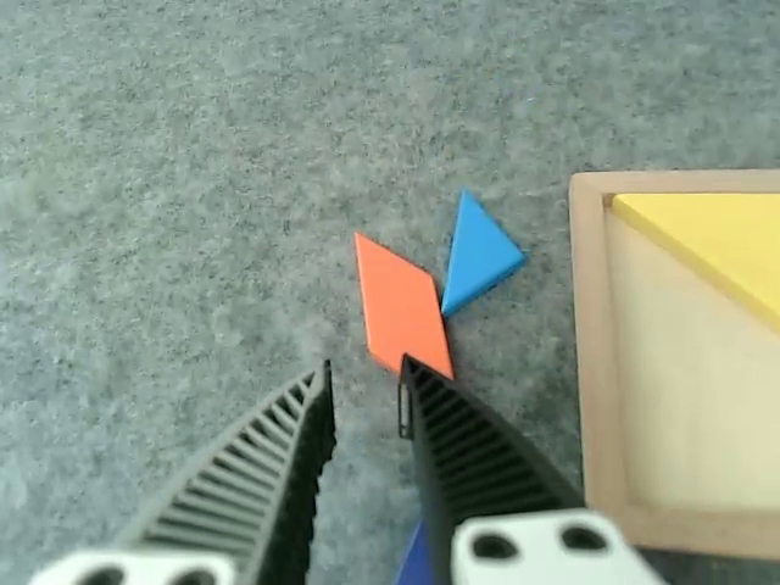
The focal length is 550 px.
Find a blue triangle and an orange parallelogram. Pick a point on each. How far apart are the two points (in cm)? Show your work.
Blue triangle: pixel (478, 250), depth ≈ 18.7 cm
Orange parallelogram: pixel (401, 306), depth ≈ 18.4 cm
Difference across the image ≈ 3.2 cm
Depth difference = 18.7 − 18.4 = 0.3 cm
Total distance = √(difference across the image² + depth difference²) = √(3.2² + 0.3²) = 3.2 cm
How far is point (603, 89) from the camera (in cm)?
22.2
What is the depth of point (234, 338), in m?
0.195
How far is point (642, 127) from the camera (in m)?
0.211
